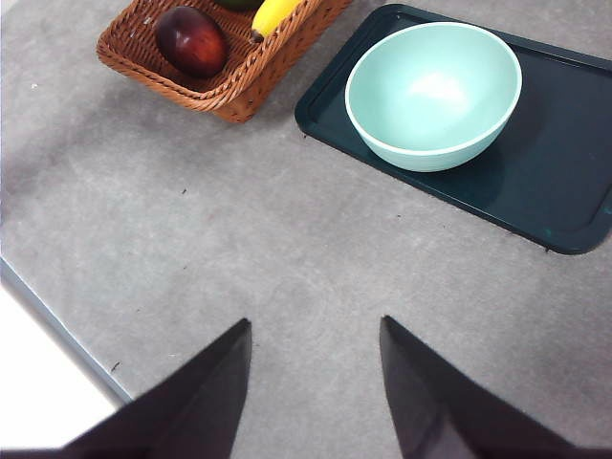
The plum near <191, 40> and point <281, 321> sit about 27.0 cm from each other.
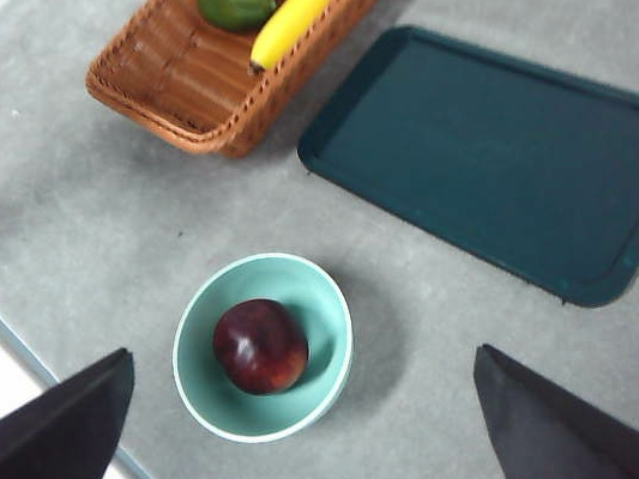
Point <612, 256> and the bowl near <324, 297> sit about 18.7 cm from each other.
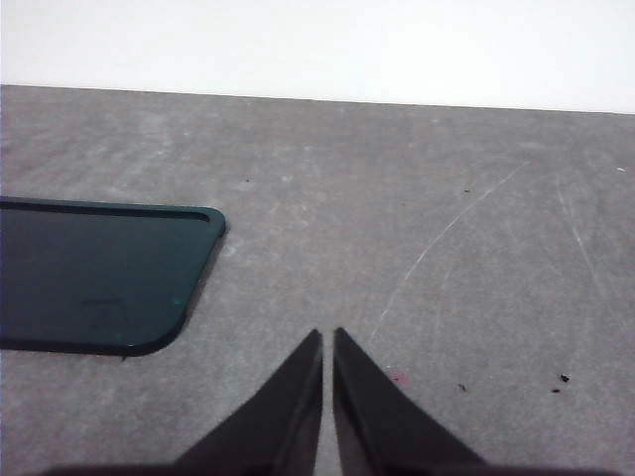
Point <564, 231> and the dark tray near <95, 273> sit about 38.0 cm from each other.
